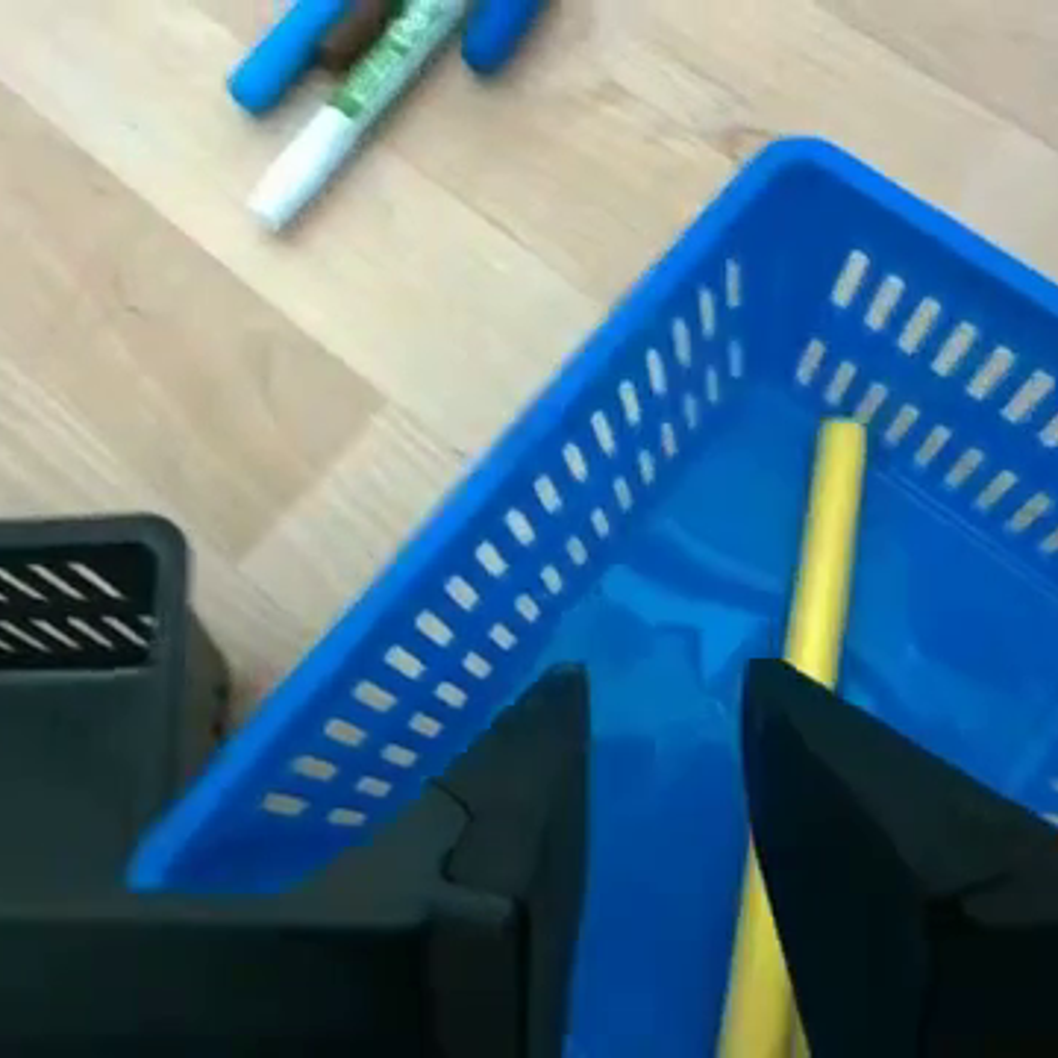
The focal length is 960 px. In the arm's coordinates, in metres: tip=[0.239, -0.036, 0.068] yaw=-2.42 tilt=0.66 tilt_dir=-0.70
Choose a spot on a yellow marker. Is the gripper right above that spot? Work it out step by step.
Yellow marker: at (824, 553)
Going straight down, the gripper lands at: (667, 745)
Offset right in the picture ≈ 0.030 m
Offset up in the picture ≈ 0.034 m
Picture right, in the arm's axes = (cos(yaw), sin(yaw)) = (cos(-2.42), sin(-2.42)) = (-0.751, -0.661)
Picture up, in the arm's axes = (-sin(yaw), cos(yaw)) = (0.661, -0.751)
Move = offset right · picture right + offset up · picture up = 0.030 · (-0.751, -0.661) + 0.034 · (0.661, -0.751) = (0.000, -0.045) m
Target = tip + move = (0.239, -0.036) + (0.000, -0.045) = (0.239, -0.081) m
Length of the move = √(0.000² + (-0.045)²) = 0.045 m
Lined up (within 0.02 m)? 0.045 ≥ 0.02, so no
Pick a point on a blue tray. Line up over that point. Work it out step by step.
Blue tray: at (1003, 601)
Going straight down, the gripper lands at: (667, 745)
Offset right in the picture ≈ 0.065 m
Offset up in the picture ≈ 0.027 m
Picture right, in the arm's axes = (cos(yaw), sin(yaw)) = (cos(-2.42), sin(-2.42)) = (-0.751, -0.661)
Picture up, in the arm's axes = (-sin(yaw), cos(yaw)) = (0.661, -0.751)
Move = offset right · picture right + offset up · picture up = 0.065 · (-0.751, -0.661) + 0.027 · (0.661, -0.751) = (-0.031, -0.063) m
Target = tip + move = (0.239, -0.036) + (-0.031, -0.063) = (0.208, -0.099) m
Length of the move = √((-0.031)² + (-0.063)²) = 0.070 m
Lined up before the move (within 0.02 m)? 0.070 ≥ 0.02, so no
